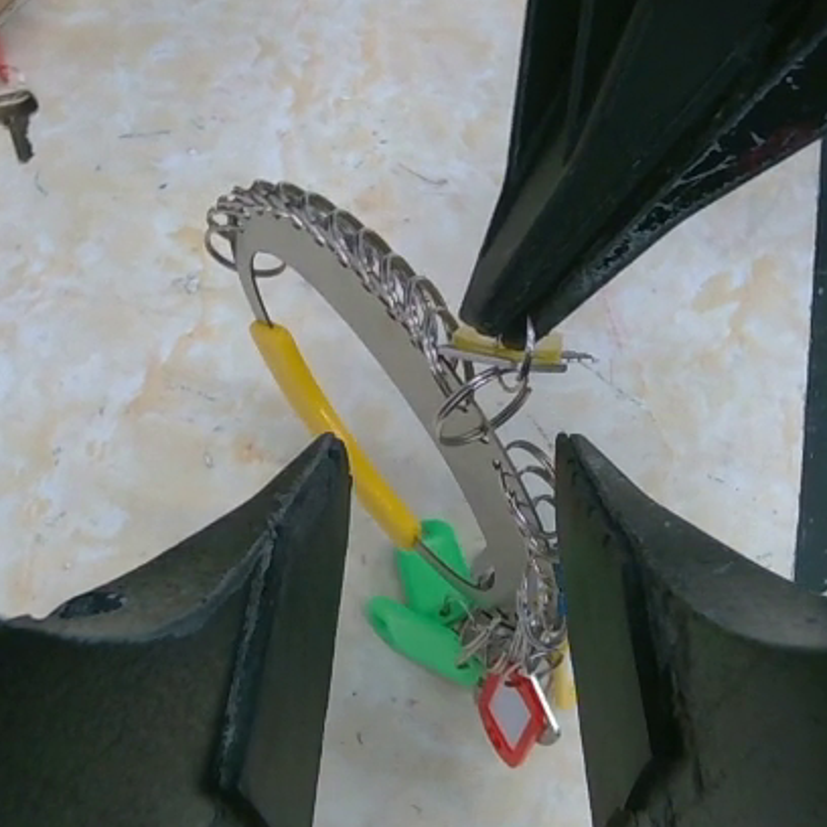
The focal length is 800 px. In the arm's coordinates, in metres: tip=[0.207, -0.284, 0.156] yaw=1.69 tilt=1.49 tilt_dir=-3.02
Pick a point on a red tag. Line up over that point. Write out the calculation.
Red tag: pixel (511, 708)
Spot straight below the gripper: (463, 626)
Gap right in the picture ~ 0.014 m
Gap up in the picture ~ -0.024 m
Picture right, in the arm's axes = (cos(yaw), sin(yaw)) = (cos(1.69), sin(1.69)) = (-0.119, 0.993)
Picture up, in the arm's axes = (-sin(yaw), cos(yaw)) = (-0.993, -0.119)
Move = gap right * picture right + gap up * picture up = 0.014 * (-0.119, 0.993) + (-0.024) * (-0.993, -0.119) = (0.022, 0.017) m
Goal = tip + move = (0.207, -0.284) + (0.022, 0.017) = (0.229, -0.267) m
Distance to move = sqrt(0.022**2 + 0.017**2) = 0.028 m
Lined up before the move (within 0.02 m)? 0.028 >= 0.02, so no
